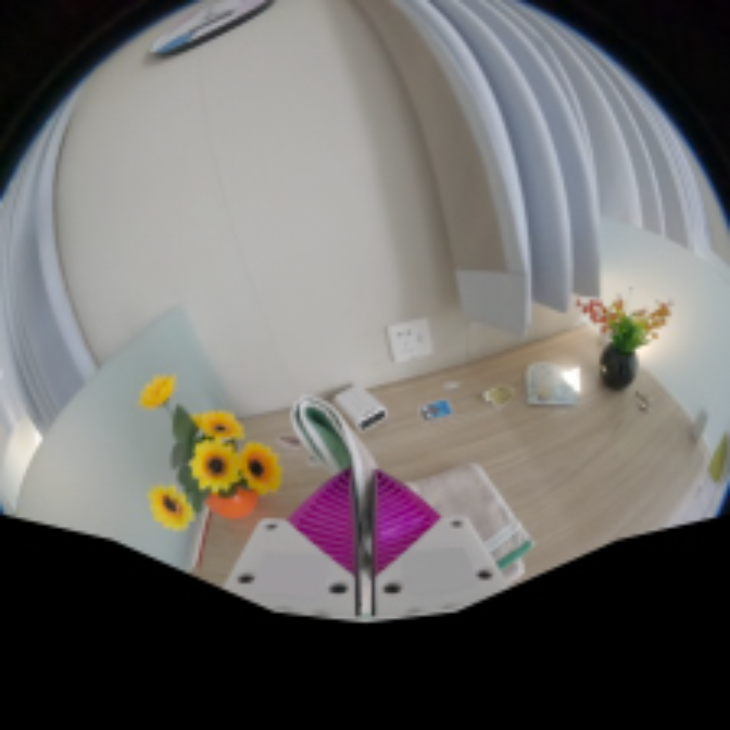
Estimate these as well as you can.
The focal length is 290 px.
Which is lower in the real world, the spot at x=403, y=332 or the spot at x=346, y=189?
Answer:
The spot at x=403, y=332.
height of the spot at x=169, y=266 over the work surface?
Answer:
40.2 cm.
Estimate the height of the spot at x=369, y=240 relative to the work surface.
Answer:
31.6 cm.
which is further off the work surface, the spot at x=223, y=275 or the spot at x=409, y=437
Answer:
The spot at x=223, y=275.
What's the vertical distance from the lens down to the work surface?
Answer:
38.2 cm.
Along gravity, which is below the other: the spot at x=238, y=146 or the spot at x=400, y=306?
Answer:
The spot at x=400, y=306.
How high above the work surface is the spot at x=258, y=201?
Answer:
44.9 cm.
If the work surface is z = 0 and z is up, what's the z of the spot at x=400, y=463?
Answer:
0.0 cm.
